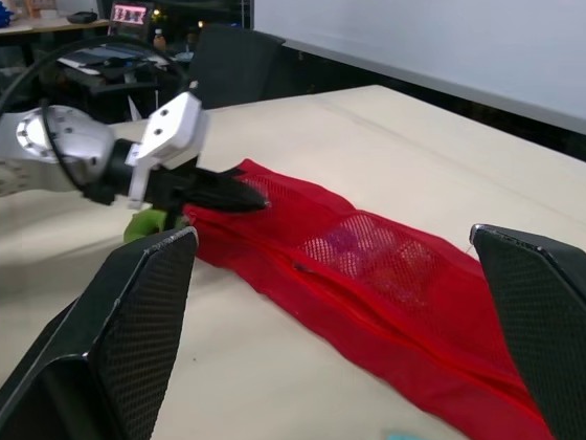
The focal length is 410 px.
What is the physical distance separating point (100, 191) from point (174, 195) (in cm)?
5.9

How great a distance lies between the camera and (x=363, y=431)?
25.2 centimetres

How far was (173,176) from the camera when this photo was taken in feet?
1.068

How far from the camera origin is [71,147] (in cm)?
31.0

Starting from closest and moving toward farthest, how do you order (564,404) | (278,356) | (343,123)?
1. (564,404)
2. (278,356)
3. (343,123)

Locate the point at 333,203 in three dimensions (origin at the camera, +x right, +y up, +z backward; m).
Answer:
(0.043, 0.018, -0.443)

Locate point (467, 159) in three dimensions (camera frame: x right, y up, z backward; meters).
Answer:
(0.248, 0.086, -0.581)

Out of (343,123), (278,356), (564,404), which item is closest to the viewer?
(564,404)

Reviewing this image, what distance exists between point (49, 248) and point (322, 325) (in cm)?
27.3

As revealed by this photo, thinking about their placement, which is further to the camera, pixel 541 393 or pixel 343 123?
pixel 343 123

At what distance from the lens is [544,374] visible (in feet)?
0.243

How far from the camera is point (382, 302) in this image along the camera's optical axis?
1.066 ft

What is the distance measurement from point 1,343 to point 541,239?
357mm

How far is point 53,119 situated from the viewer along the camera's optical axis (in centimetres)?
31.2

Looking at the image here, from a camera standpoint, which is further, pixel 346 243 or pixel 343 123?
pixel 343 123

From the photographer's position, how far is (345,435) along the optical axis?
24.9 cm

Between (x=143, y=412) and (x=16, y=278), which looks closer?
(x=143, y=412)

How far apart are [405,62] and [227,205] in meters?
0.722

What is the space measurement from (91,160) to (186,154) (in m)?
0.079

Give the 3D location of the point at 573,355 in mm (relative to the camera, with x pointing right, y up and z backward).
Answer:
(46, -22, -66)

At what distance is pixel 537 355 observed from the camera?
0.076 m

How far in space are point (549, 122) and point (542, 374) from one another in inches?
31.26

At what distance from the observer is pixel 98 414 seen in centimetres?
5.9
